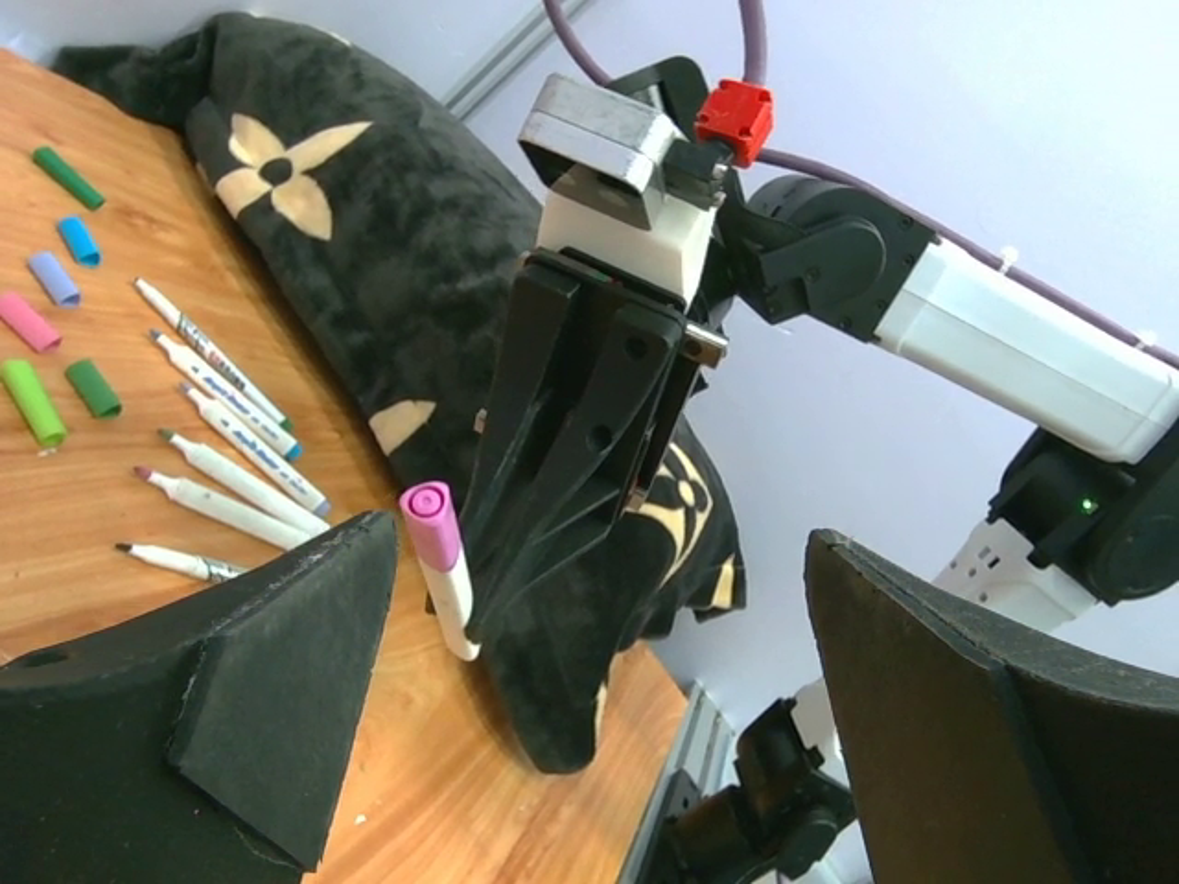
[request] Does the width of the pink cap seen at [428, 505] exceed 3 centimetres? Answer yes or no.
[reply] No
